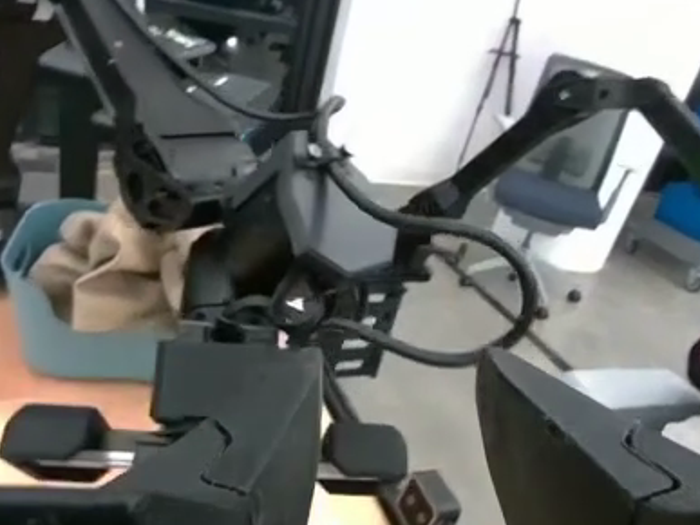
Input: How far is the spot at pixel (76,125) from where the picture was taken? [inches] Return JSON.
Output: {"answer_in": 43.9}
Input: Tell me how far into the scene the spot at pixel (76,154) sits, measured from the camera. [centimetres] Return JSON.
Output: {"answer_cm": 113.5}
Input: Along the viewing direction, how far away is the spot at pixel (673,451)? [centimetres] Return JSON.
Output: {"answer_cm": 6.5}
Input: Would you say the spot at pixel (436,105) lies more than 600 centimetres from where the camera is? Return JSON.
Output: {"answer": false}
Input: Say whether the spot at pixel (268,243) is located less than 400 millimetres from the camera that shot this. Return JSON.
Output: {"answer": true}
